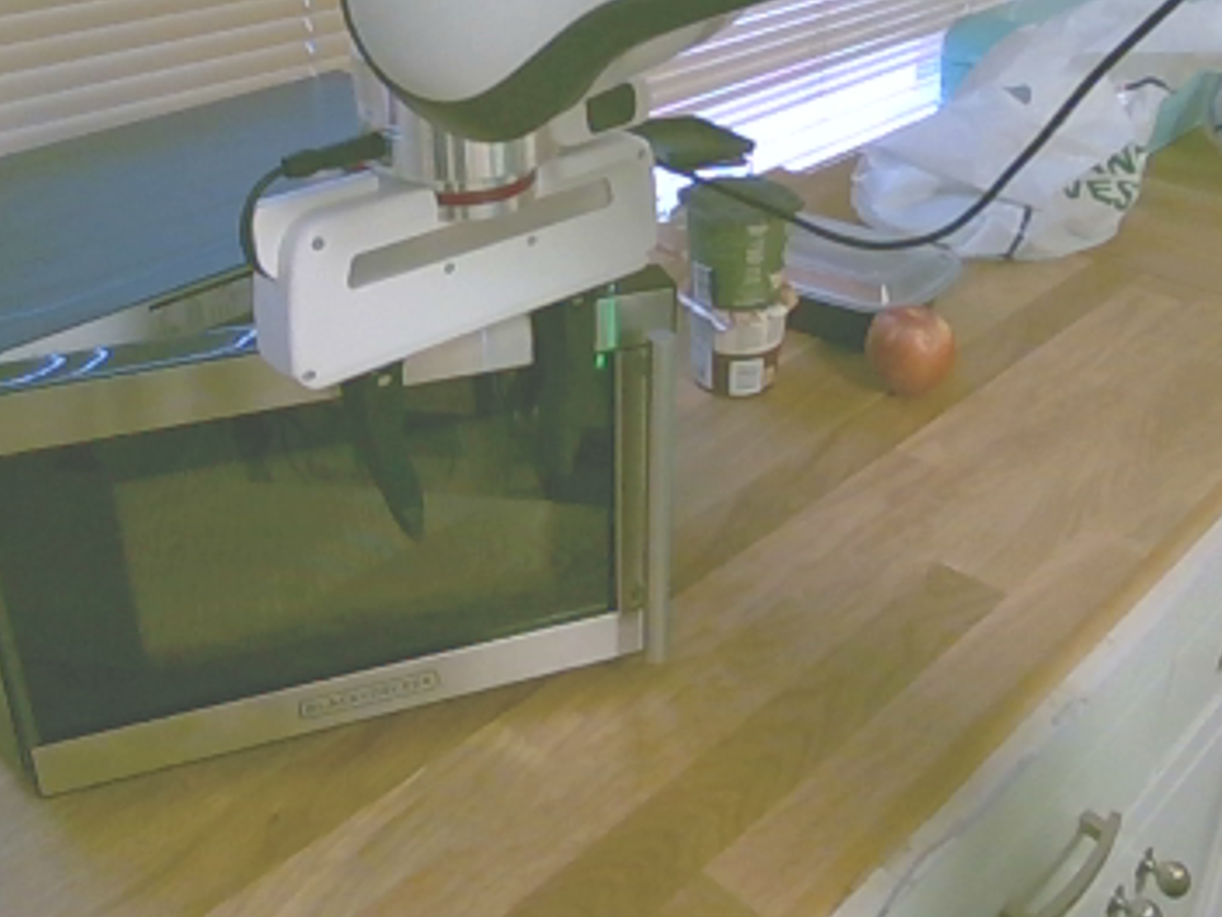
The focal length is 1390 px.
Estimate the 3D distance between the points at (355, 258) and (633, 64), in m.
0.161
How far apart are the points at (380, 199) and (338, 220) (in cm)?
2.0
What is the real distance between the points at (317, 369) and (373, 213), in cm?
6.8
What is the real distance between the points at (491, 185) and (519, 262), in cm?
5.0
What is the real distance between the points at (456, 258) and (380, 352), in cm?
5.2
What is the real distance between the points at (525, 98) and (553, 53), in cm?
2.0
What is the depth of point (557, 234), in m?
0.631
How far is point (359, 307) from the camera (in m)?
0.574
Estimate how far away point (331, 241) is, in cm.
55.6
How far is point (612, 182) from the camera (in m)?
0.644
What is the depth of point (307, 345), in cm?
56.3
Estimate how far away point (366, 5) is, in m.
0.433
